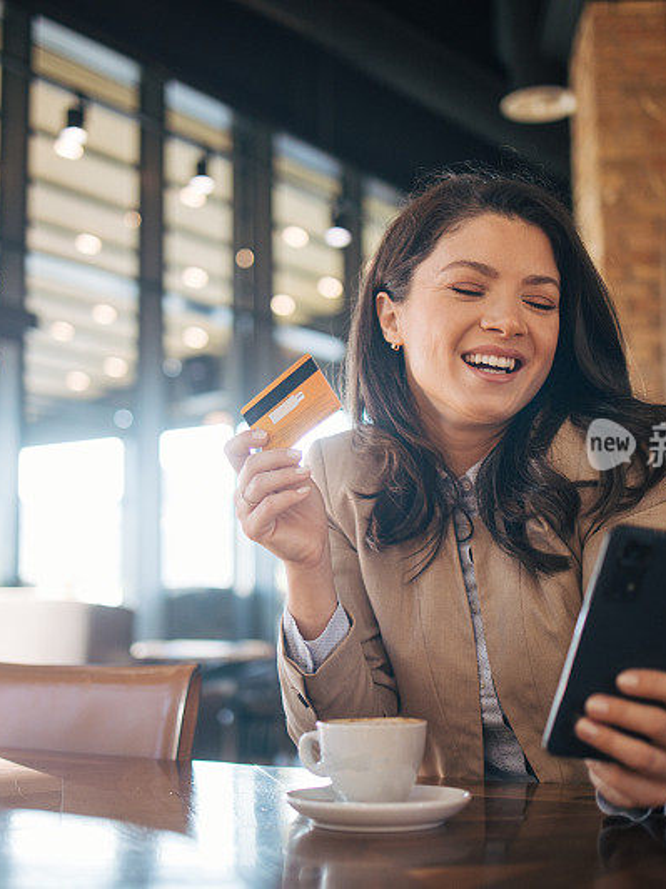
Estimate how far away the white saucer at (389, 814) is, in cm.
87.8
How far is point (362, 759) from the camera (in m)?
0.931
